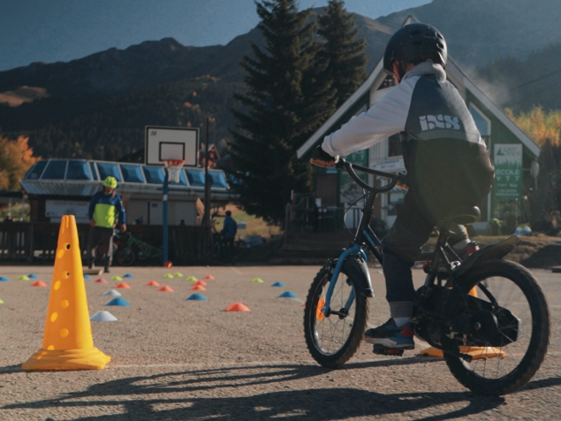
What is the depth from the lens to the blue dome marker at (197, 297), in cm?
888.7
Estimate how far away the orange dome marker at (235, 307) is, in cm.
756.6
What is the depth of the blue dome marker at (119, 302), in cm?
803.1
